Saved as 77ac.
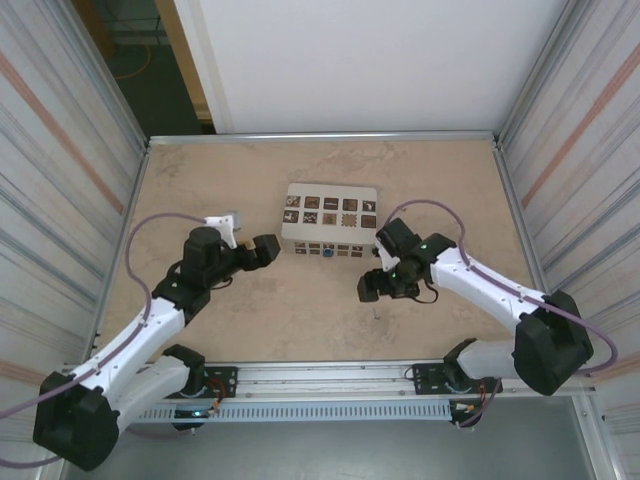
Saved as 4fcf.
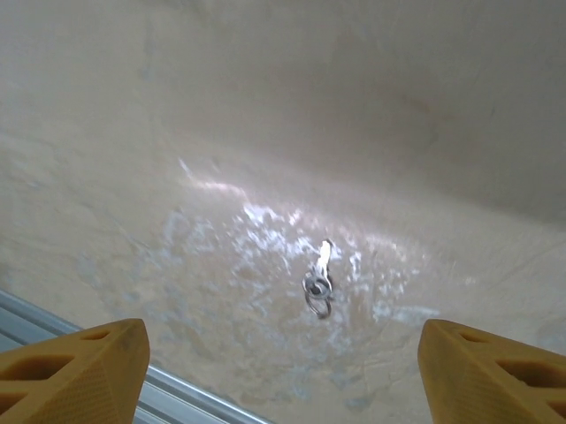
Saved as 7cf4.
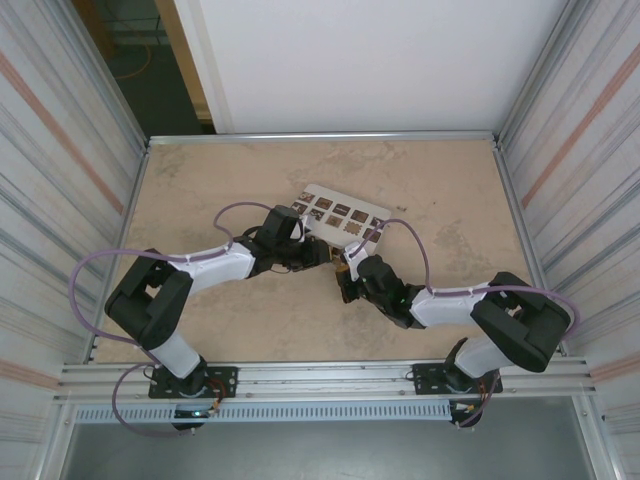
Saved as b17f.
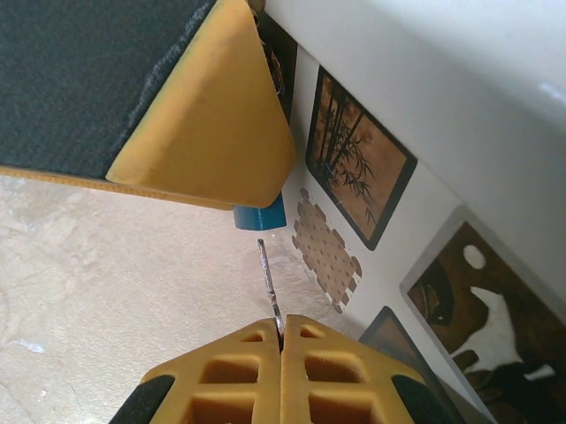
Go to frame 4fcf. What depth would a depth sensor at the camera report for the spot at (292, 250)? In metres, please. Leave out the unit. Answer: 0.165
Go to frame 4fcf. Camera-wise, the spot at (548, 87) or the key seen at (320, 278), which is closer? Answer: spot at (548, 87)
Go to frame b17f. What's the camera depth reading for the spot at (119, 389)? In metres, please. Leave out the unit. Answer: 0.142
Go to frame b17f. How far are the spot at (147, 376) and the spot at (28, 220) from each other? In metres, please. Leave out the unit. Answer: 0.178
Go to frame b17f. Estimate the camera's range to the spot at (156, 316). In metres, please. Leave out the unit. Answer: 0.156
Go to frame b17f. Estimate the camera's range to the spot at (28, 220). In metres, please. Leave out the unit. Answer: 0.195
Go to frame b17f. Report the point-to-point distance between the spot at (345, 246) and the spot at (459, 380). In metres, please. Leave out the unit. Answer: 0.035
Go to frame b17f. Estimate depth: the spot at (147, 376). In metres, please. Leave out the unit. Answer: 0.064
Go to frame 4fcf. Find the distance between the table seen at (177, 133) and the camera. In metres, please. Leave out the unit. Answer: 0.165
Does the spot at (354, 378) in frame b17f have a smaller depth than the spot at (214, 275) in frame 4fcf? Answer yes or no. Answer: yes
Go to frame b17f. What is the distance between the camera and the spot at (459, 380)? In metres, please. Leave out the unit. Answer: 0.061
